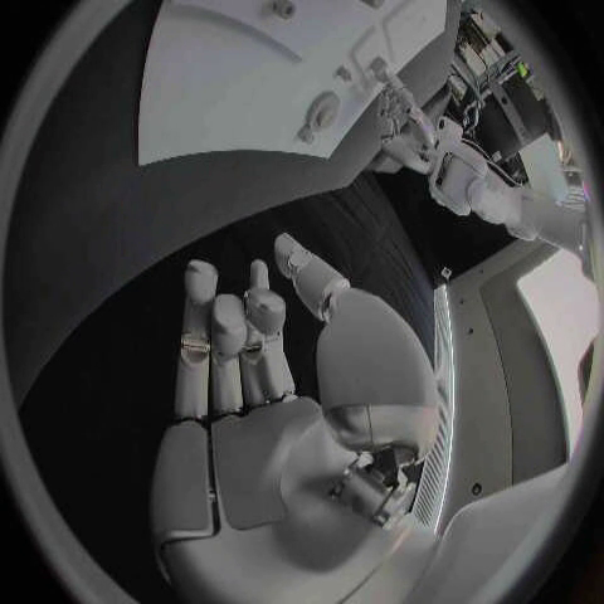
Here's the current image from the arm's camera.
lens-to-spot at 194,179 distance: 16.7 cm
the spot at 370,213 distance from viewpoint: 185.4 cm
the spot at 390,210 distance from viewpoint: 234.9 cm
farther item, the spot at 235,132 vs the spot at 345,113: The spot at 345,113
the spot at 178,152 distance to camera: 11.8 cm
